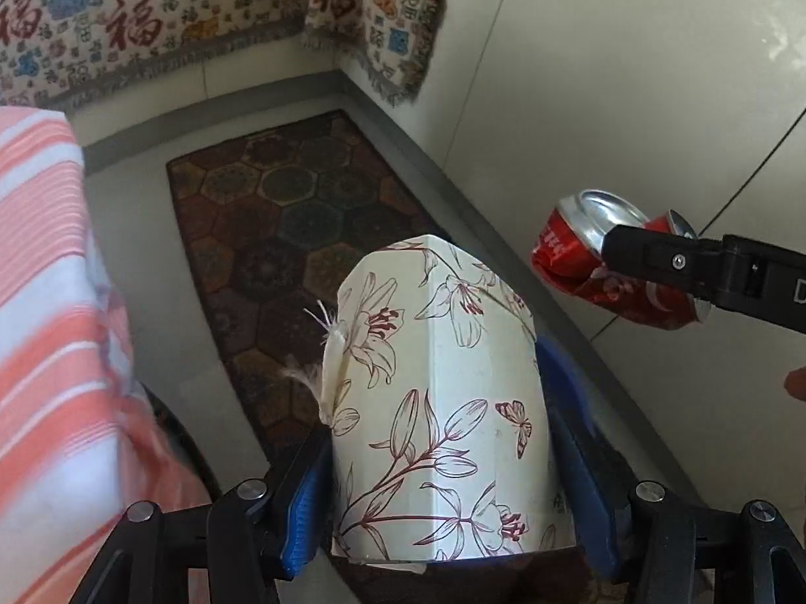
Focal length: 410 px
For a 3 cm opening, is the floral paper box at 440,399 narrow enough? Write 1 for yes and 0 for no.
0
